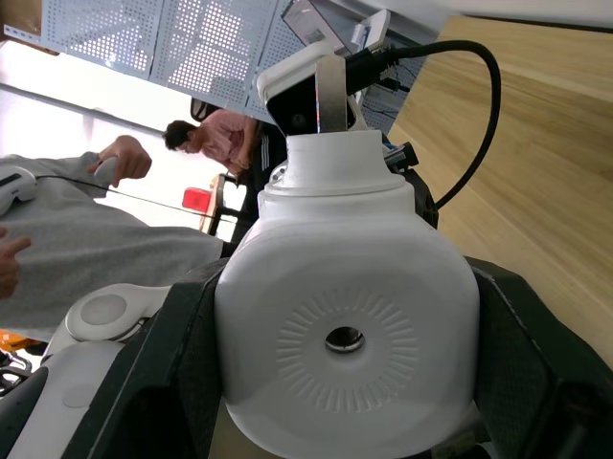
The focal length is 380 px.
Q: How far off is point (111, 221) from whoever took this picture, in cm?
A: Approx. 85.0 centimetres
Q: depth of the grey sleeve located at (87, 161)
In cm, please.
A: Approx. 90.9 centimetres
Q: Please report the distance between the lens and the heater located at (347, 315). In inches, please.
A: Approx. 3.1 inches
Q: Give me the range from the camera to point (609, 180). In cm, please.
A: Approx. 32.2 centimetres
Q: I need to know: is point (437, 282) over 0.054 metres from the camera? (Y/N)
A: Y
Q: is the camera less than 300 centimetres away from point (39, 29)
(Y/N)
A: Y
